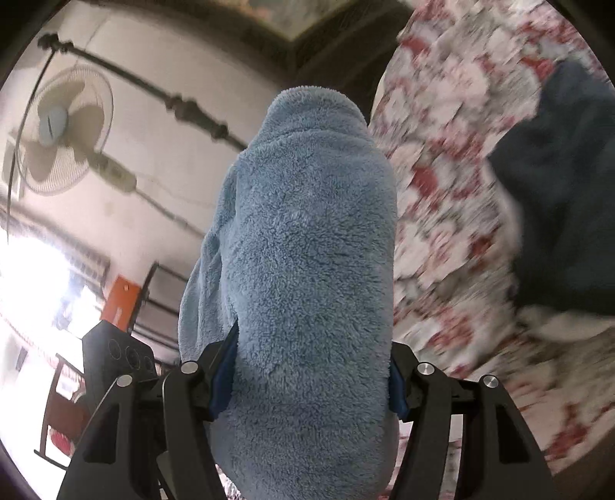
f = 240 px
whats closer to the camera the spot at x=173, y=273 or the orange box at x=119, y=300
orange box at x=119, y=300
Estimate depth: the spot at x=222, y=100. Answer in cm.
67.5
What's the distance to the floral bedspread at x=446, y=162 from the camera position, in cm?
32.7
